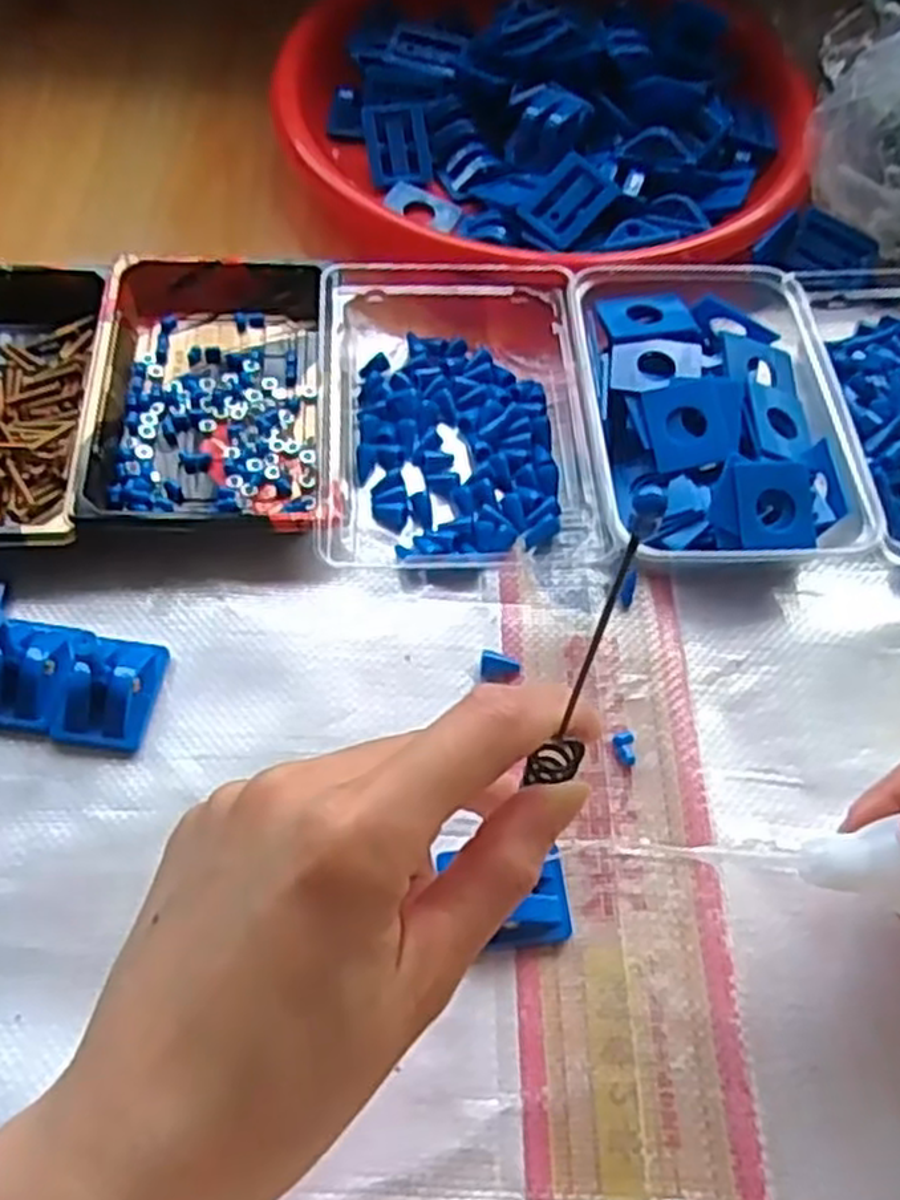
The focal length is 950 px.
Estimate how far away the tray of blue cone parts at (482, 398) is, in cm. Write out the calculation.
Edges: (463, 267), (463, 568)
True size ≈ 13.8 cm
Size in the image = 568 - 267 = 301 px
Distance from the camera = focal length · true size / size in the image = 950 · 13.8 / 301 = 43.6 cm
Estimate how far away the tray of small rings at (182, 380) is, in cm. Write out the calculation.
Edges: (193, 260), (193, 521)
True size ≈ 12.0 cm
Size in the image = 521 - 260 = 261 px
Distance from the camera = focal length · true size / size in the image = 950 · 12.0 / 261 = 43.7 cm
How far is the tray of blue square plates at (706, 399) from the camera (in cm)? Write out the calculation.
Edges: (594, 475), (868, 475)
True size ≈ 12.4 cm
Size in the image = 868 - 594 = 274 px
Distance from the camera = focal length · true size / size in the image = 950 · 12.4 / 274 = 43.0 cm
